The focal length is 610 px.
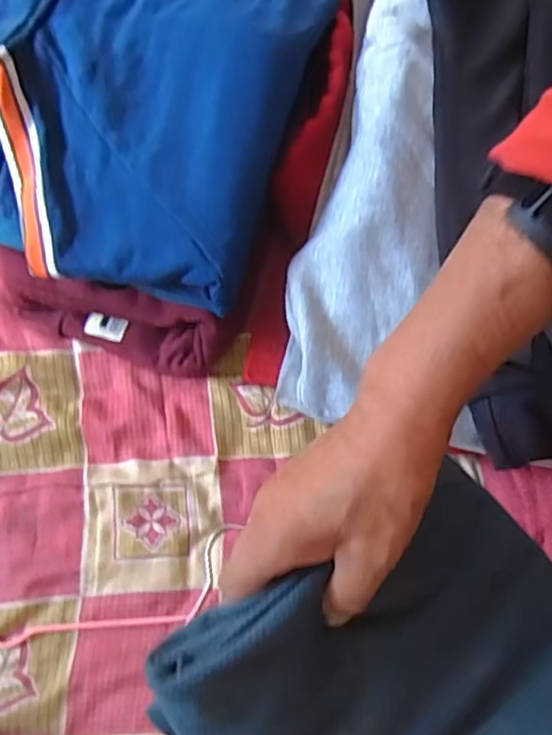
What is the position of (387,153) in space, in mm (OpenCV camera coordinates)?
(79, -138, 452)

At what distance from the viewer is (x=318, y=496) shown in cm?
26.2

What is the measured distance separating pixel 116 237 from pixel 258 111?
5.06 inches

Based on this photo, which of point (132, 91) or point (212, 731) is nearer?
point (212, 731)

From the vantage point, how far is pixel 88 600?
0.428m

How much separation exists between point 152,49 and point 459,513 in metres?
0.374

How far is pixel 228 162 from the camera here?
44.0 centimetres

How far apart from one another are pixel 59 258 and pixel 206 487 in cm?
18.9

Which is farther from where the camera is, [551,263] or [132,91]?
[132,91]

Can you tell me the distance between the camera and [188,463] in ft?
1.536

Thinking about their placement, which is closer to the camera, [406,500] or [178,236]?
[406,500]

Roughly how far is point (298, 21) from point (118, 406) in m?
0.305

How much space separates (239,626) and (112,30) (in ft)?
1.348

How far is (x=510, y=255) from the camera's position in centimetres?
25.6

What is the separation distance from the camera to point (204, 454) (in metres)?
0.470

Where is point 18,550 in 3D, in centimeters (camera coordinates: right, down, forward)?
(-18.8, 14.1, 44.2)

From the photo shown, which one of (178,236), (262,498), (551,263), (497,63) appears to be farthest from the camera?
(497,63)

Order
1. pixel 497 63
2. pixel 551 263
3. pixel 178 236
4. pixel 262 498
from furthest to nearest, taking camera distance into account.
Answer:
1. pixel 497 63
2. pixel 178 236
3. pixel 262 498
4. pixel 551 263

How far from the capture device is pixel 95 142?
45.9 centimetres

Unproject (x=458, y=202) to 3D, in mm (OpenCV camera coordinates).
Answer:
(132, -108, 457)

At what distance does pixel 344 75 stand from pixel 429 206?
0.129m

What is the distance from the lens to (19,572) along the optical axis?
0.435 meters

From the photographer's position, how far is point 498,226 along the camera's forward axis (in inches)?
10.43
